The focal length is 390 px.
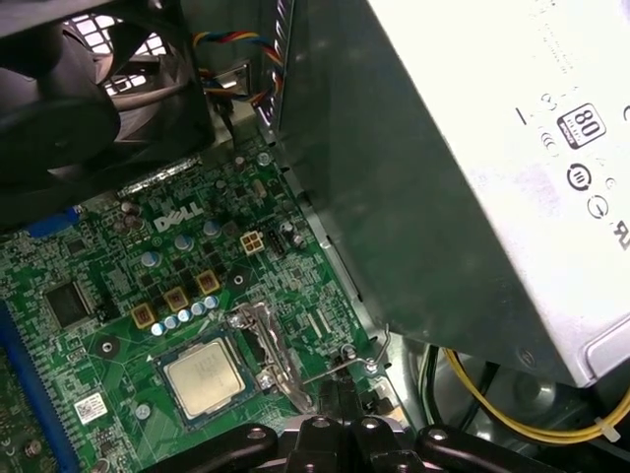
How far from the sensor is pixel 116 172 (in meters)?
0.164

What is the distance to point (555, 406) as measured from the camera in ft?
0.793

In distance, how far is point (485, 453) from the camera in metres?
0.092

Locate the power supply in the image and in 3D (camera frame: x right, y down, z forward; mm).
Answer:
(472,148), at (36, -21, 89)

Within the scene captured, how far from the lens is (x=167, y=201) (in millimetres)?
216

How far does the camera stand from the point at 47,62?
103 millimetres

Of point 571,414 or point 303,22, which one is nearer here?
point 303,22

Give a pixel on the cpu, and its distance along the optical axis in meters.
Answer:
[204,379], 0.200 meters

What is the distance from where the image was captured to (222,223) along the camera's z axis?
0.716ft

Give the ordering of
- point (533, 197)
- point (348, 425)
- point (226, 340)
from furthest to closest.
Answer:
point (226, 340)
point (348, 425)
point (533, 197)

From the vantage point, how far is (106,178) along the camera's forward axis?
0.535 feet

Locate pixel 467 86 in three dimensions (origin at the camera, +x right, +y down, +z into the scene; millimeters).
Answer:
(36, -36, 91)

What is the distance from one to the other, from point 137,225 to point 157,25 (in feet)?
0.437

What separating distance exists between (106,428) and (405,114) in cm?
20.5

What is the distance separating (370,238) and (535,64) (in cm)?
9.1

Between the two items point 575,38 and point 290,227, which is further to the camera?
point 290,227

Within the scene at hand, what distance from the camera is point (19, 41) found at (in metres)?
0.092

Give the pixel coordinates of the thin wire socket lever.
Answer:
(356, 360)

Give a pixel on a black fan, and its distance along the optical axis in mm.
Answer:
[59, 89], 106 mm

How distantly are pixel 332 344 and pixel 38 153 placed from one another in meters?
0.161

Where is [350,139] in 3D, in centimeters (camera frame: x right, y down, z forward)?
(1.2, -3.6, 13.7)
